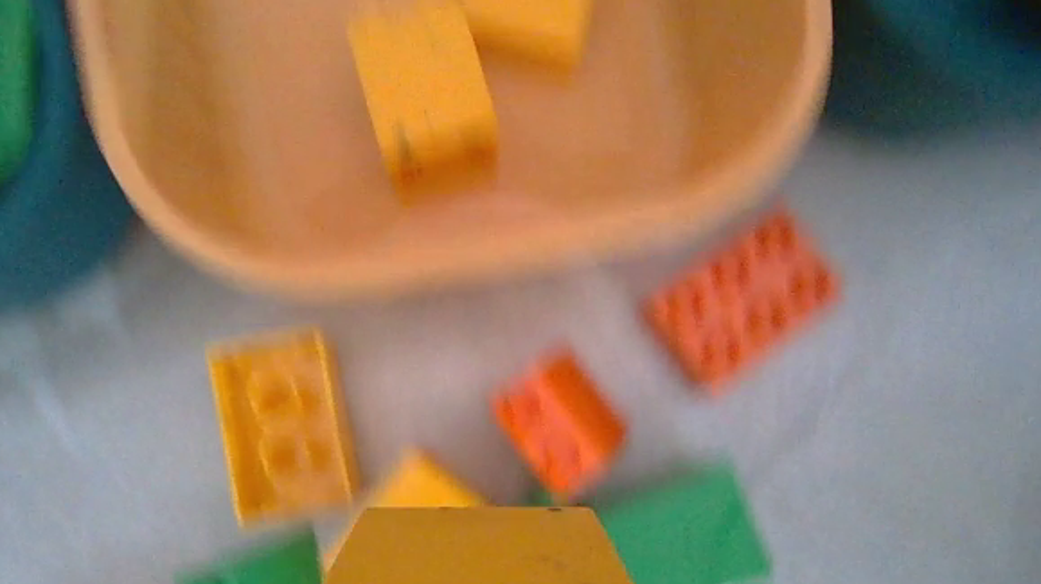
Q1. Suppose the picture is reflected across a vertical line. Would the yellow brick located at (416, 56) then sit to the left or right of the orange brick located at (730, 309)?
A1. right

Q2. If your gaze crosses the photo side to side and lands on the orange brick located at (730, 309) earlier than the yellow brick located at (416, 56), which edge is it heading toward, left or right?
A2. left

